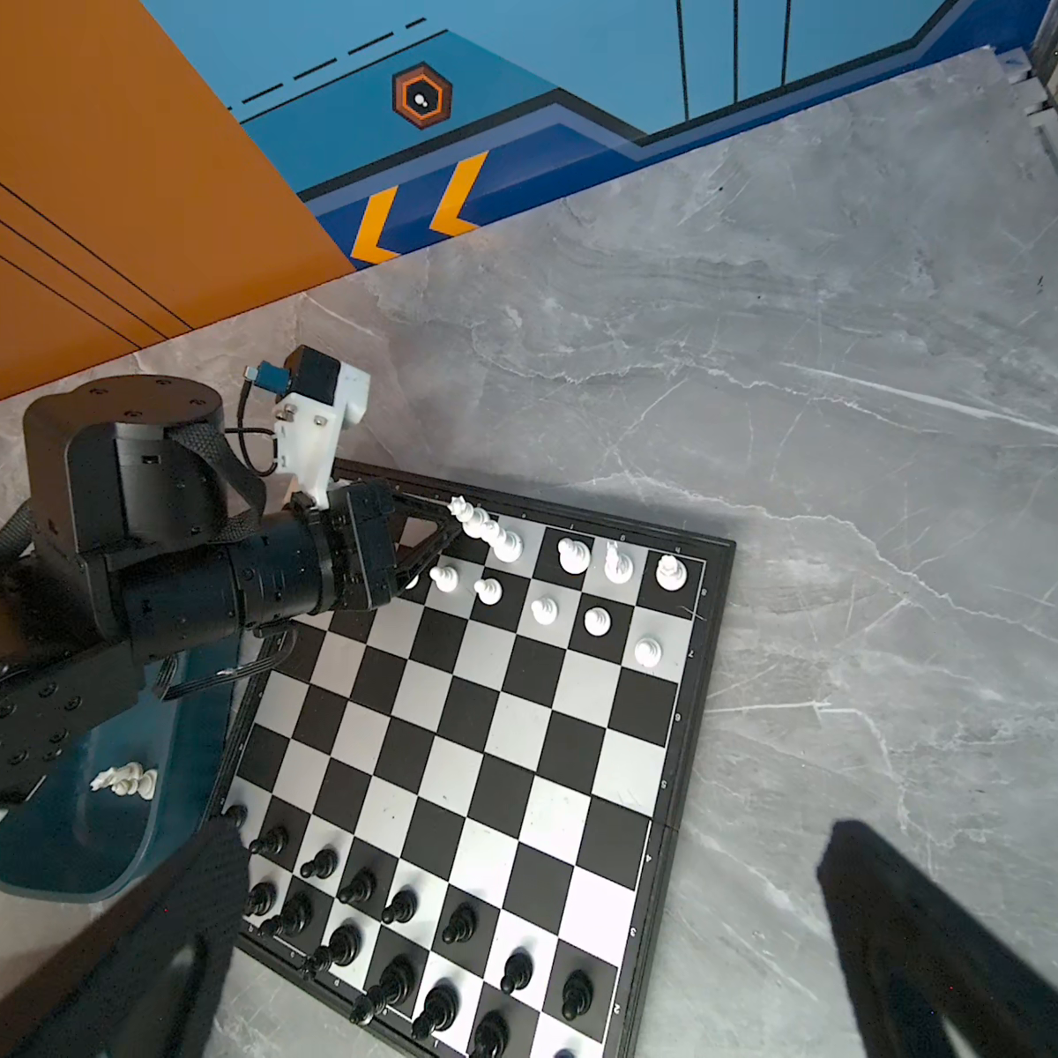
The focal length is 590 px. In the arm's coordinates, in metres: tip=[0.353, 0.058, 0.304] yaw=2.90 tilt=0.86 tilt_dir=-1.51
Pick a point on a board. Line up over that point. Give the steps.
Board: at (472, 747)
Where the gripper would land: (676, 767)
Error right in the picture ≈ -0.126 m
Error up in the picture ≈ 0.010 m
Picture right, in the arm's axes = (cos(yaw), sin(yaw)) = (cos(2.90), sin(2.90)) = (-0.971, 0.239)
Picture up, in the arm's axes = (-sin(yaw), cos(yaw)) = (-0.239, -0.971)
Move = error right × picture right + error up × picture up = -0.126 × (-0.971, 0.239) + 0.010 × (-0.239, -0.971) = (0.120, -0.040) m
New position = tip + move = (0.353, 0.058) + (0.120, -0.040) = (0.473, 0.018) m
Distance to move = √(0.120² + (-0.040)²) = 0.126 m
Lined up already (within 0.02 m)? 0.126 ≥ 0.02, so no
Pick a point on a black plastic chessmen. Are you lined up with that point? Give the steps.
Black plastic chessmen: at (436, 1019)
Where the gripper would land: (676, 767)
Error right in the picture ≈ -0.137 m
Error up in the picture ≈ -0.120 m
Picture right, in the arm's axes = (cos(yaw), sin(yaw)) = (cos(2.90), sin(2.90)) = (-0.971, 0.239)
Picture up, in the arm's axes = (-sin(yaw), cos(yaw)) = (-0.239, -0.971)
Move = error right × picture right + error up × picture up = -0.137 × (-0.971, 0.239) + (-0.120) × (-0.239, -0.971) = (0.162, 0.084) m
New position = tip + move = (0.353, 0.058) + (0.162, 0.084) = (0.515, 0.142) m
Distance to move = √(0.162² + 0.084²) = 0.182 m
Lined up (within 0.02 m)? 0.182 ≥ 0.02, so no
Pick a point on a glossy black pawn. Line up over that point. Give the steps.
Glossy black pawn: at (459, 927)
Where the gripper would land: (676, 767)
Error right in the picture ≈ -0.127 m
Error up in the picture ≈ -0.080 m
Picture right, in the arm's axes = (cos(yaw), sin(yaw)) = (cos(2.90), sin(2.90)) = (-0.971, 0.239)
Picture up, in the arm's axes = (-sin(yaw), cos(yaw)) = (-0.239, -0.971)
Move = error right × picture right + error up × picture up = -0.127 × (-0.971, 0.239) + (-0.080) × (-0.239, -0.971) = (0.142, 0.047) m
New position = tip + move = (0.353, 0.058) + (0.142, 0.047) = (0.495, 0.105) m
Distance to move = √(0.142² + 0.047²) = 0.150 m
Lined up already (within 0.02 m)? 0.150 ≥ 0.02, so no
